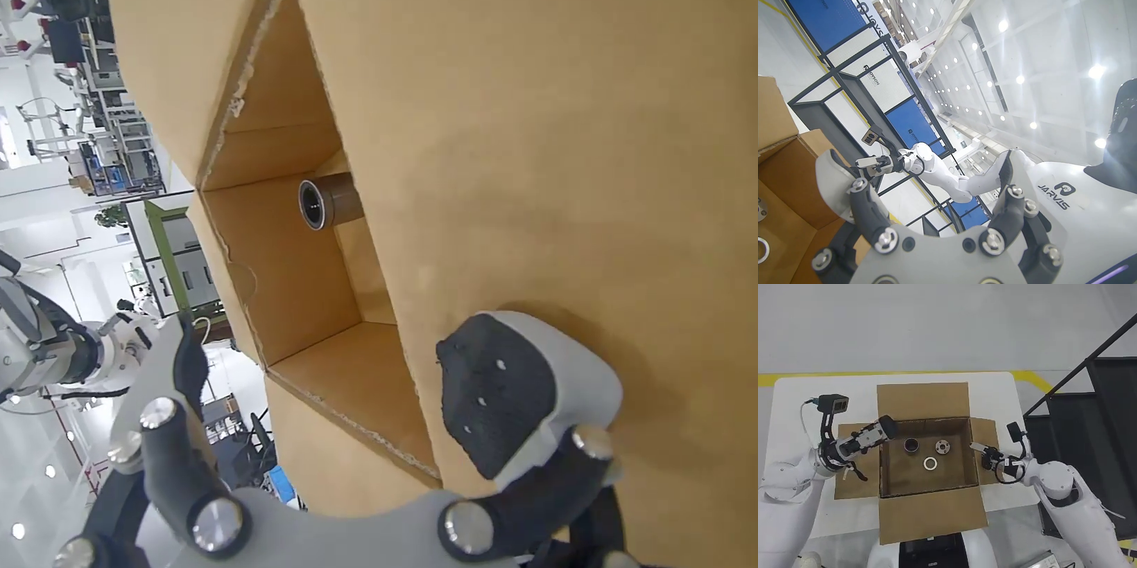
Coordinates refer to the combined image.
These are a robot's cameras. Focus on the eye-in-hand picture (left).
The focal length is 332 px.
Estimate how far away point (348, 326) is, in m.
0.463
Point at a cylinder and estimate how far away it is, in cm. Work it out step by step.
Pixel: (325, 202)
Edge pixels: (322, 176), (336, 225)
Apparent size = sqrt((336 - 322)^2 + (225 - 176)^2) = 51 px
Real size ≈ 4.8 cm
Distance = focal length * real size / apparent size = 332 * 4.8 / 51 = 31.2 cm
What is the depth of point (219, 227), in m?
0.376
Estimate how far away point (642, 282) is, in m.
0.075
